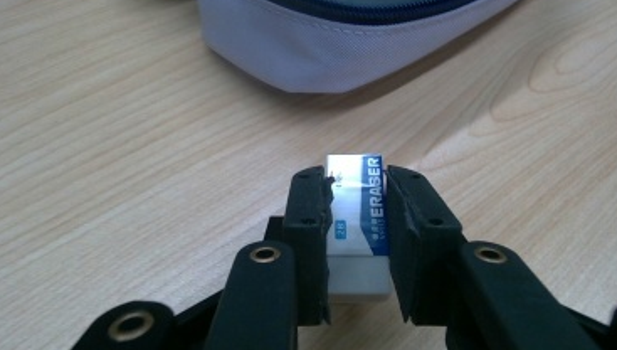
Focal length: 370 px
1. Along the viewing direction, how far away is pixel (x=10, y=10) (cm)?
Roughly 20.3 cm.
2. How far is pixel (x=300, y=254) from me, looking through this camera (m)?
Roughly 0.078 m.
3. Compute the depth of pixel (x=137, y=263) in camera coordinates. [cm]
Roughly 11.8 cm.
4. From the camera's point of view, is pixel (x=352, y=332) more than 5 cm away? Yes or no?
Yes.
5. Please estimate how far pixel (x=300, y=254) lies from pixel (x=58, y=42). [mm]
Roughly 184 mm.
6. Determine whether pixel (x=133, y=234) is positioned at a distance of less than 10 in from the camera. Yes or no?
Yes.
